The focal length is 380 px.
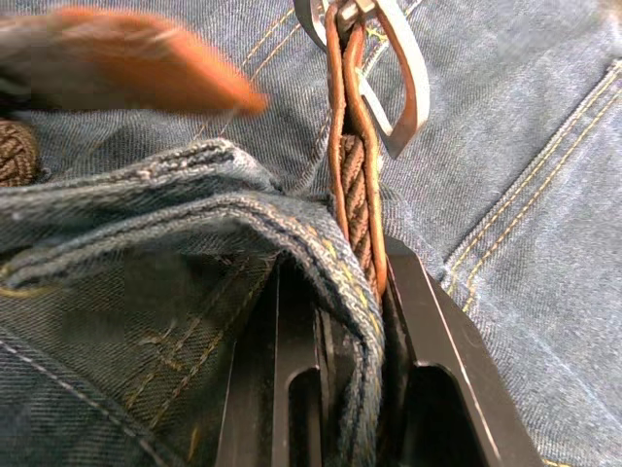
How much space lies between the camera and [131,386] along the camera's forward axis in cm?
9.1

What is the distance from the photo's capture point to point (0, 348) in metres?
0.089

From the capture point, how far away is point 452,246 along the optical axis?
0.121 meters

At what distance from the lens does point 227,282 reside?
0.101m

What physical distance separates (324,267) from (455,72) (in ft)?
0.431

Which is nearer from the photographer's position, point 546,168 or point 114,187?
point 114,187

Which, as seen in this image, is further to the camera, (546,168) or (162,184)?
(546,168)

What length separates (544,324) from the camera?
0.117m

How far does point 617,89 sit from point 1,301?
0.238 m

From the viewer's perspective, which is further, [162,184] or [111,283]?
[111,283]

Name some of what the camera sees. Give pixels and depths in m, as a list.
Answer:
- denim shorts (175, 196): 0.065 m
- buckle (384, 78): 0.140 m

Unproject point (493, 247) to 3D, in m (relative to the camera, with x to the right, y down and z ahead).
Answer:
(0.060, 0.006, 0.125)

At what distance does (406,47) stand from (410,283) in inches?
1.87

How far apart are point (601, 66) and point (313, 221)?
0.612ft

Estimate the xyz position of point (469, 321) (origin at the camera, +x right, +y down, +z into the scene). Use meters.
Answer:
(0.027, 0.015, 0.063)

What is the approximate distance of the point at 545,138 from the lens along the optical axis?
0.491 ft

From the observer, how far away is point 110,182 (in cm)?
6.3

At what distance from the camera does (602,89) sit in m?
0.165
